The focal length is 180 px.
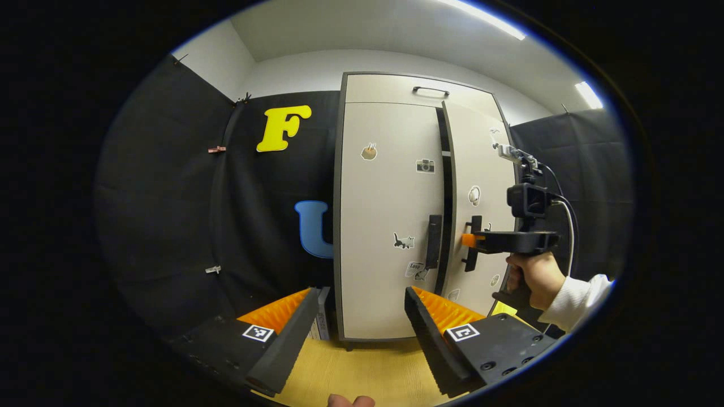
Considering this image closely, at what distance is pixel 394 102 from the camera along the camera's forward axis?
1.343ft

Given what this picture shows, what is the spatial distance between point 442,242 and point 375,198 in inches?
8.23

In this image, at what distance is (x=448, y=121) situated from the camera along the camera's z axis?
364 millimetres

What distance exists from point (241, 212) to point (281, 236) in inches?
10.01

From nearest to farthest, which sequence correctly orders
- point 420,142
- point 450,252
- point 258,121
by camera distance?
point 450,252
point 420,142
point 258,121

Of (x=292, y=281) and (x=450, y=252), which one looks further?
(x=292, y=281)

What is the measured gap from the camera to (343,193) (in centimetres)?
41.3

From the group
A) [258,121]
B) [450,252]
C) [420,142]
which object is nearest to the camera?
[450,252]

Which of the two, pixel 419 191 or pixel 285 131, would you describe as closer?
pixel 419 191

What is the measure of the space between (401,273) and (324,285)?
555 mm

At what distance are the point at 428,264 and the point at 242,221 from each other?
85.4cm

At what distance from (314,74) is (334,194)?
104.8 cm

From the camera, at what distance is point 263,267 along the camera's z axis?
797 mm

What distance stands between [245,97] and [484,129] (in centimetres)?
129.0

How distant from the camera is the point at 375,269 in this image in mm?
416

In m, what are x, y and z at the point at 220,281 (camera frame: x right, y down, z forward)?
(-0.767, 0.462, 0.682)

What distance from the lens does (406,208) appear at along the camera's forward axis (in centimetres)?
41.0

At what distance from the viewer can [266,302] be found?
79.8 cm

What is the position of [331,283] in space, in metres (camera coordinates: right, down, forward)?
(-0.145, 0.432, 0.814)

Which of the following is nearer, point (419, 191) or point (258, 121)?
point (419, 191)

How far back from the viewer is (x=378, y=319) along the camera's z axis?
42.1 cm

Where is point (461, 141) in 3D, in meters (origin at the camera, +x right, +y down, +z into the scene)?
(0.241, -0.180, 0.362)

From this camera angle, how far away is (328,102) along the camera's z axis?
82.1cm
